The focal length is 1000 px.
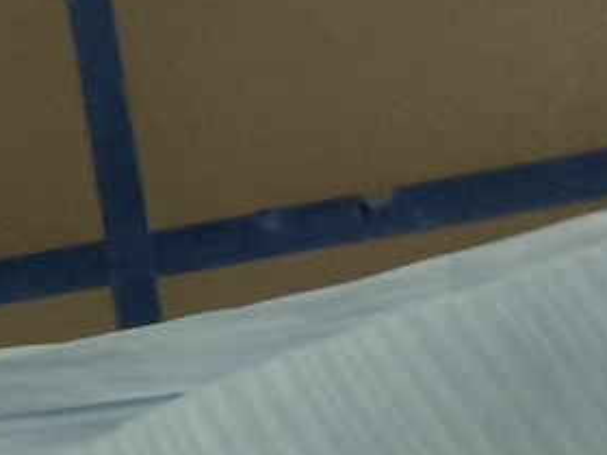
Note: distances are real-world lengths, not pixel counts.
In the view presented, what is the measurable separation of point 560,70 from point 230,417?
95 millimetres

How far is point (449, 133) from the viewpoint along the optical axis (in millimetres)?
203

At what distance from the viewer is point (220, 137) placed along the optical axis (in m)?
0.21

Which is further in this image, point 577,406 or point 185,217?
point 185,217

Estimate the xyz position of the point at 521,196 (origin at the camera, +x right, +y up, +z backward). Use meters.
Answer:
(0.043, 0.006, -0.200)

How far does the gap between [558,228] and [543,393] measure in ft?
0.10

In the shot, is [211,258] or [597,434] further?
[211,258]

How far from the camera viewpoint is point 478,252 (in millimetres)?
191

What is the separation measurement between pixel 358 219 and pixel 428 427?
0.146ft

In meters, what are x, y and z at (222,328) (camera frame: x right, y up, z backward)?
(-0.016, -0.020, -0.198)

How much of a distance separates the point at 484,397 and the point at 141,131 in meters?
0.09

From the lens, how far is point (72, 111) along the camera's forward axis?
0.21 m

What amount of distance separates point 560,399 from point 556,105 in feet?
0.19

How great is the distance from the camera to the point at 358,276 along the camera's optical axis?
0.20m

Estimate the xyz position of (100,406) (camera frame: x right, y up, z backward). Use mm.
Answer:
(-41, -36, -200)

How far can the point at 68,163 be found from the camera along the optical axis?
0.21 meters

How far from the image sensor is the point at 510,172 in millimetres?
201

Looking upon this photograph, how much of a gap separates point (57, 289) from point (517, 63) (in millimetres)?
105

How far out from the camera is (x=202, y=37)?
0.21 metres

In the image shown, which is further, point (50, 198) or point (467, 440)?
point (50, 198)

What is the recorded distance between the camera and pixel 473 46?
205 millimetres
